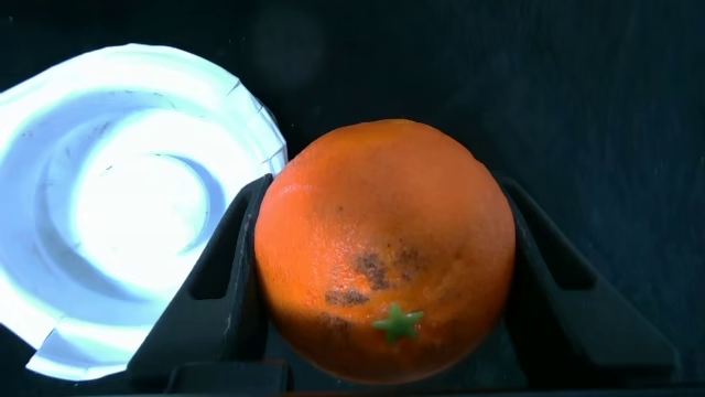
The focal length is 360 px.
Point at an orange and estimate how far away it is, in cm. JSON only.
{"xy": [386, 226], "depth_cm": 7.5}
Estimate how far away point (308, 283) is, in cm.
7.7
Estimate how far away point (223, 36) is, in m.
0.142
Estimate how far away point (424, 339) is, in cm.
7.4
